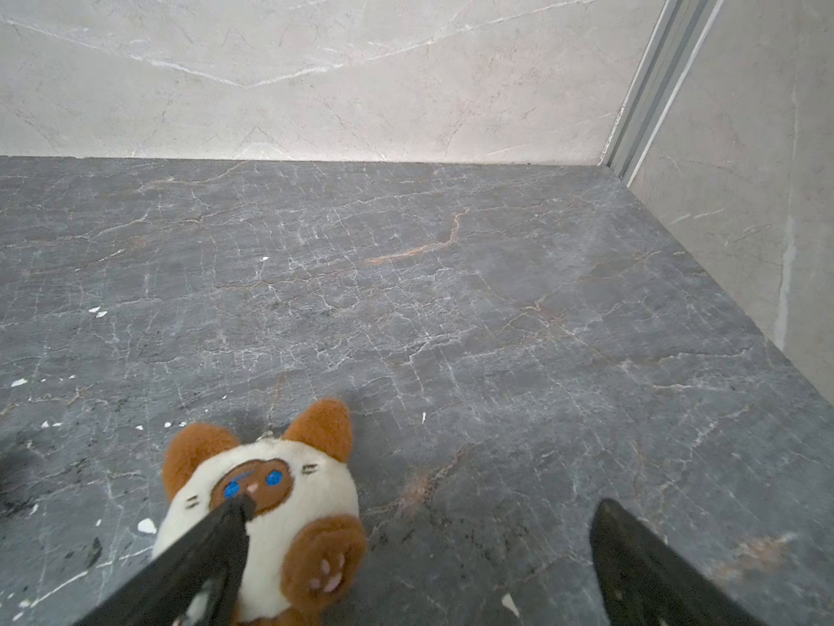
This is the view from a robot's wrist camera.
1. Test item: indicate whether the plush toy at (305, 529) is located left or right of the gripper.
left
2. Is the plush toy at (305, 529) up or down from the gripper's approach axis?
down
